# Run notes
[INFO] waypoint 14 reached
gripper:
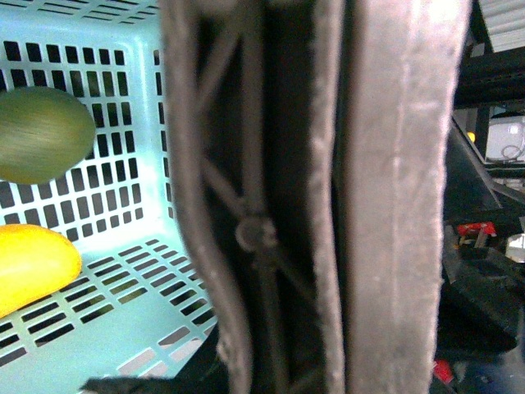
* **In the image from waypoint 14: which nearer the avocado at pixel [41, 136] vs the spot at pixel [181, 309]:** the avocado at pixel [41, 136]
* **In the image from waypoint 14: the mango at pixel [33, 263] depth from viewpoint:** 9 in
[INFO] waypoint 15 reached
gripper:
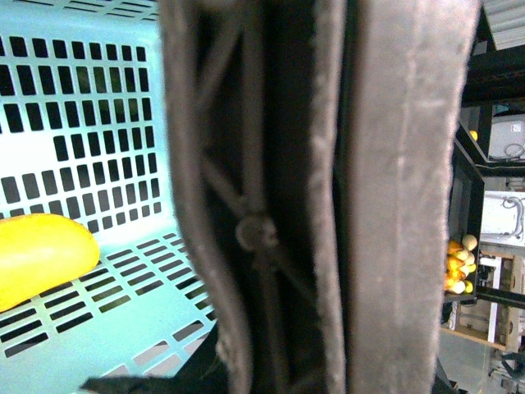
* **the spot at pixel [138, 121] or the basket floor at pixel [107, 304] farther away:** the spot at pixel [138, 121]
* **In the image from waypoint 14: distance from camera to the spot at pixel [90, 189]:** 12 in
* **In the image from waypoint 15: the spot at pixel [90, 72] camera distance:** 10 in
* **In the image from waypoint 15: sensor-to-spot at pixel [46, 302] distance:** 9 in
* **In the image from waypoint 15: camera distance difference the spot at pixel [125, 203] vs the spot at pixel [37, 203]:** 2 in
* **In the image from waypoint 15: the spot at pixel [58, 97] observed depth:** 10 in
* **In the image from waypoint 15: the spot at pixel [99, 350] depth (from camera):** 9 in
